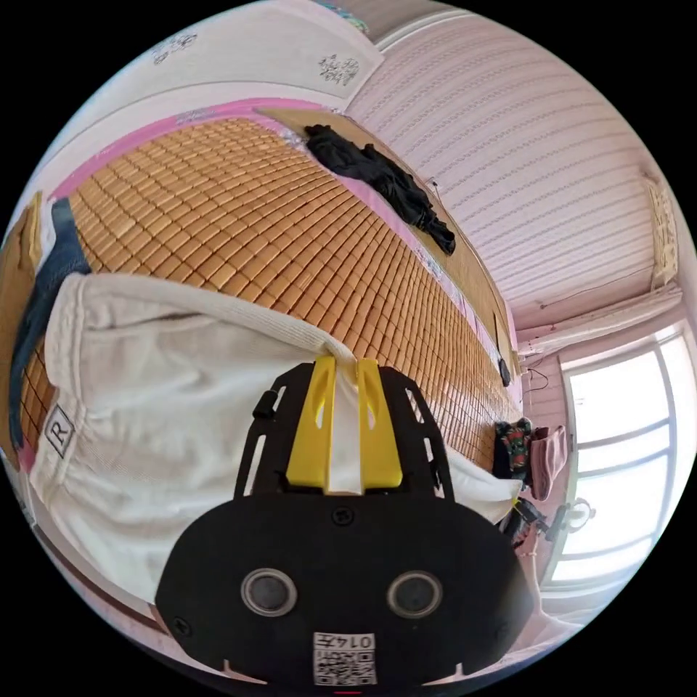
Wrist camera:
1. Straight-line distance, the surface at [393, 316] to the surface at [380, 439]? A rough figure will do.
Around 368mm
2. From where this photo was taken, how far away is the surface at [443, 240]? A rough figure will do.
Around 738mm
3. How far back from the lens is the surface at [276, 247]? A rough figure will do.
Around 289mm
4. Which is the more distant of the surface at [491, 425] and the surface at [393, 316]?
The surface at [491, 425]
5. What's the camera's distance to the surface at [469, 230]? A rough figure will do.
Around 1215mm
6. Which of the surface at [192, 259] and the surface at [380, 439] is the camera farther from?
The surface at [192, 259]
